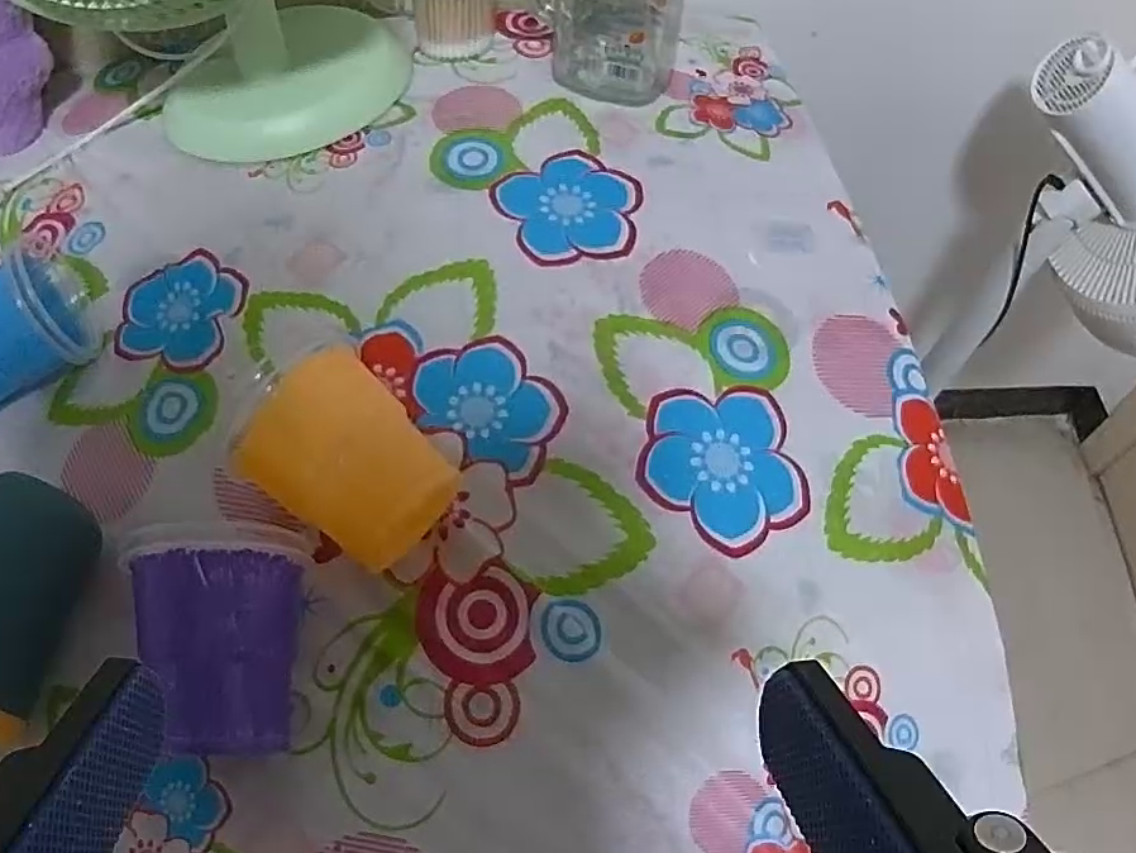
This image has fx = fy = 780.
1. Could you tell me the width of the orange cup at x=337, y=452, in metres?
0.081
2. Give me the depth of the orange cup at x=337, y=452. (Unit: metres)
0.288
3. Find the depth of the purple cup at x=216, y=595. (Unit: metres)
0.254
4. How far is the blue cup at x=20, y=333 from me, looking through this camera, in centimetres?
32.9
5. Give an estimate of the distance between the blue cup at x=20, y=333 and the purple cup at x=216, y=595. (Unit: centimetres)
18.3
